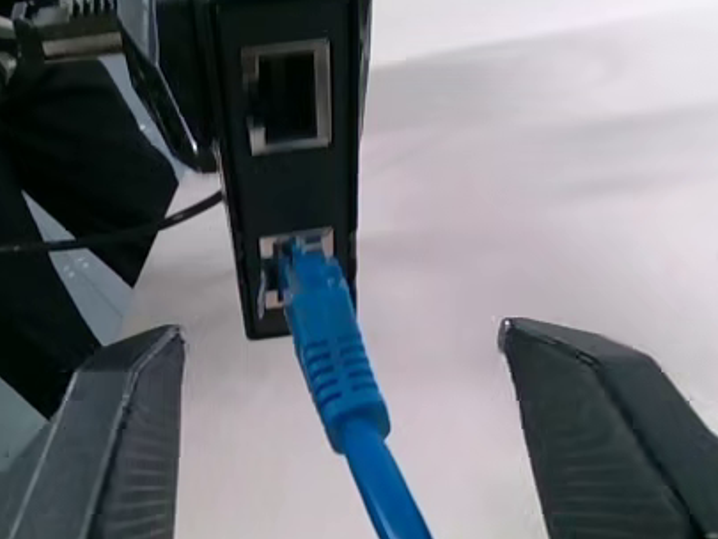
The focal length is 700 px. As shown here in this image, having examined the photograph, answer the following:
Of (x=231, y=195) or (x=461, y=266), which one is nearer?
(x=231, y=195)

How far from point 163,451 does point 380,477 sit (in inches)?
1.06

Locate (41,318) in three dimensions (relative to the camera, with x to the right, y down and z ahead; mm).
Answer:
(-362, 55, 763)

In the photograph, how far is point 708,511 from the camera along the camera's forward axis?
6.3 centimetres

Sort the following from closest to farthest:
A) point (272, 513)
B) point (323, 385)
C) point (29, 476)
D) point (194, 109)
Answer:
point (29, 476)
point (323, 385)
point (194, 109)
point (272, 513)

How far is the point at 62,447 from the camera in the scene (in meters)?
0.065

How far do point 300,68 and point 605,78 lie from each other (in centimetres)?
27.7

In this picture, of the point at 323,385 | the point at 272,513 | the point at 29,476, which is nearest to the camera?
the point at 29,476

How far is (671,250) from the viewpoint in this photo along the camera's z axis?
0.834ft

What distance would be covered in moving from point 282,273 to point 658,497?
7.1cm

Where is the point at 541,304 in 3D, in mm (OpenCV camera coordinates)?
(62, 12, 249)

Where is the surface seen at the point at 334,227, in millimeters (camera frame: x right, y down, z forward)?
(-5, -7, 123)

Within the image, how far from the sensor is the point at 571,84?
1.153ft

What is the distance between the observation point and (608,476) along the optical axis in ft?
0.241

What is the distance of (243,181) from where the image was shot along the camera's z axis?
0.116 metres

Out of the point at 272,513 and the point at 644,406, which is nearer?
the point at 644,406

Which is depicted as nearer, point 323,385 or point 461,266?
point 323,385

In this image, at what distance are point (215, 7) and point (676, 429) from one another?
7.9 centimetres

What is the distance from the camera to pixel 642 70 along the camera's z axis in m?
0.345

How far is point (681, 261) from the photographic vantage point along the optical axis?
249 millimetres

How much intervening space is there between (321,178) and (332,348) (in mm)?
34

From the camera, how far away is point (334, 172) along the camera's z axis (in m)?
0.118
